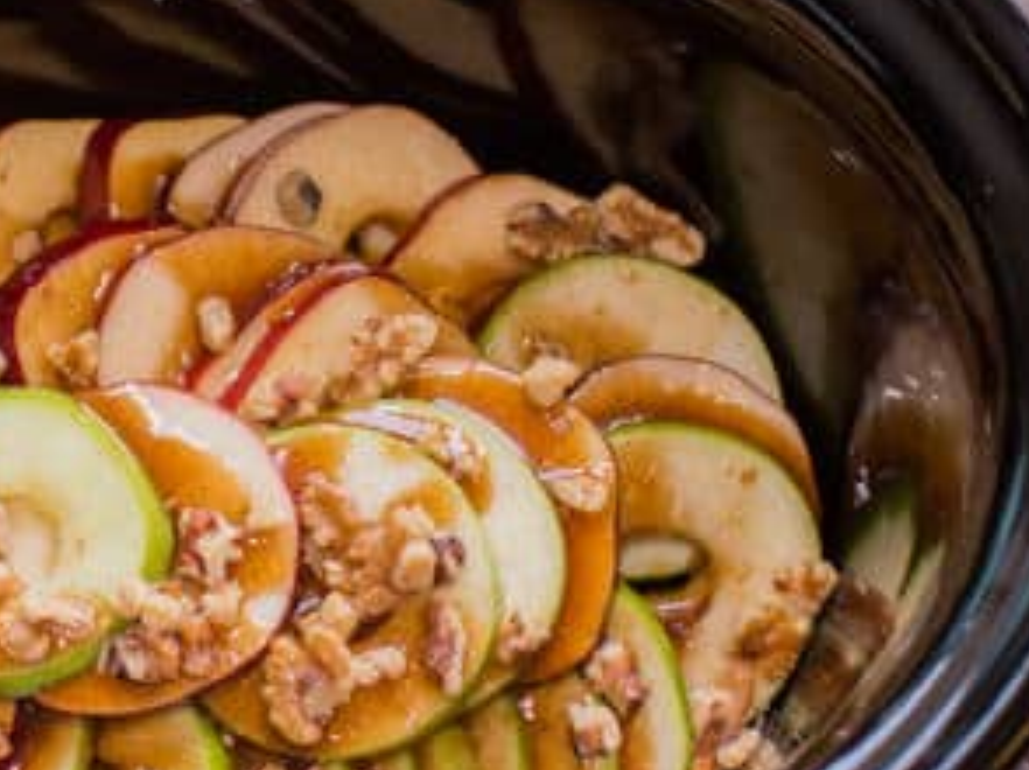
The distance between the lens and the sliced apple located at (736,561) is 909 mm.
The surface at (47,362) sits 919 mm from the camera.
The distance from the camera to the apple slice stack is 876 mm.
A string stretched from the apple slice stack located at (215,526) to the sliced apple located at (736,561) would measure 127 mm.
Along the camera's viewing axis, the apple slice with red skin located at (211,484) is 883 mm out.
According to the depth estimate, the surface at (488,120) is 960 mm from the camera.
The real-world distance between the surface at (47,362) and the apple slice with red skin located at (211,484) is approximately 60 mm.
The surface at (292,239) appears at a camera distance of 928 mm.
